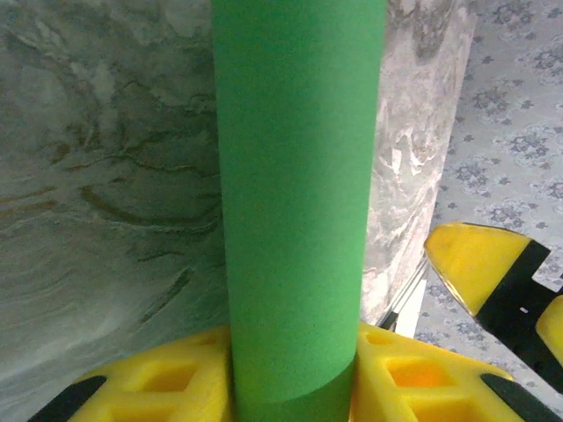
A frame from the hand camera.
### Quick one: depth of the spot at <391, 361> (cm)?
6.9 centimetres

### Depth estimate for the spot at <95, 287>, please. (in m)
0.098 metres

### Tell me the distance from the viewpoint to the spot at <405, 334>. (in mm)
614 millimetres

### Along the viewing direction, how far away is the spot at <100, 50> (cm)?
8.3 centimetres

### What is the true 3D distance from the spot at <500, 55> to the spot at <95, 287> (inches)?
23.1 inches

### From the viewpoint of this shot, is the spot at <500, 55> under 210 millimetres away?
No

